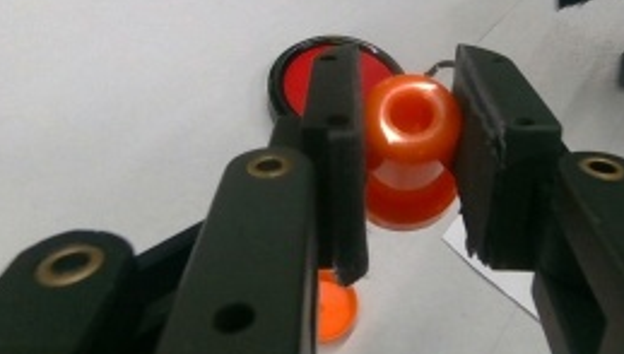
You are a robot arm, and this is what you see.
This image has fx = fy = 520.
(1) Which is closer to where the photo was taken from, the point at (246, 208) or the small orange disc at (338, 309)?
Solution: The point at (246, 208), it seems.
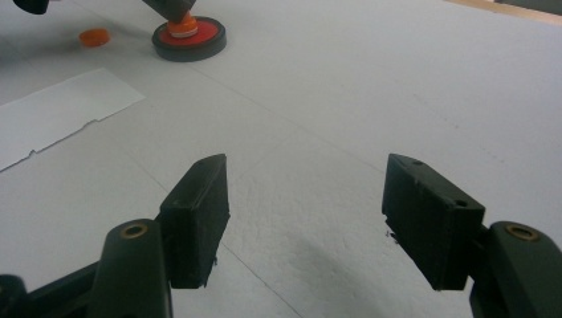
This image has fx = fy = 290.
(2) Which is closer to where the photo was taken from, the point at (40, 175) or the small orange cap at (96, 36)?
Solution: The point at (40, 175), it seems.
